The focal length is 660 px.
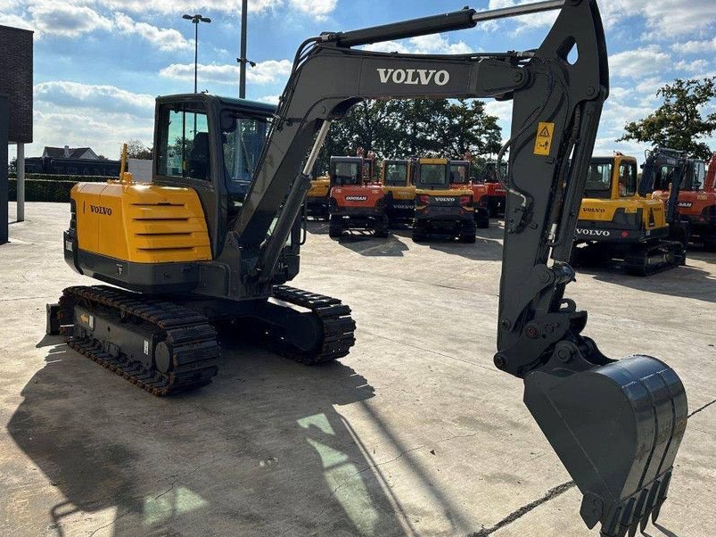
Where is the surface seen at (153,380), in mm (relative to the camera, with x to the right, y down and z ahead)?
(-1831, 1000, 5888)

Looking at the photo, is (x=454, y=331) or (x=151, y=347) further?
(x=454, y=331)

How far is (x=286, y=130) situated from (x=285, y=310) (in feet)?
6.74

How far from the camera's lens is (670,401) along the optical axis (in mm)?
3735

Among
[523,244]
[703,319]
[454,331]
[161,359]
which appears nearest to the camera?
[523,244]

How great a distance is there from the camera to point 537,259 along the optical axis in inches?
167

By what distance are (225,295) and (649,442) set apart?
392 cm

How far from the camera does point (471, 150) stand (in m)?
48.7

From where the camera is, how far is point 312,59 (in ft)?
18.5

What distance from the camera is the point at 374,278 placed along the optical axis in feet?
43.3

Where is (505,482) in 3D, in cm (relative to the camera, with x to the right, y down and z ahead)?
(99, 143, 449)

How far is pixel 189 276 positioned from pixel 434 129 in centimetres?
4479

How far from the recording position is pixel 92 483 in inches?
166

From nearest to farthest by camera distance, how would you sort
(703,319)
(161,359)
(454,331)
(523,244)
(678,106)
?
(523,244) → (161,359) → (454,331) → (703,319) → (678,106)

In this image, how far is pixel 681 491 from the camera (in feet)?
14.8

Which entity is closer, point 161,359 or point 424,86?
point 424,86

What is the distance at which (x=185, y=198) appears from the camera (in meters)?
6.29

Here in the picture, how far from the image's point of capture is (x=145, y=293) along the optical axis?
20.5 feet

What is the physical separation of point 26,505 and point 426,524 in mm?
2370

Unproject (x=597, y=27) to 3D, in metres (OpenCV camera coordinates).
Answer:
(1.48, -1.49, 4.04)

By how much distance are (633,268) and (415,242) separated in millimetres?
6925

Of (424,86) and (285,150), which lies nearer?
(424,86)

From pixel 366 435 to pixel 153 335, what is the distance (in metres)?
2.17
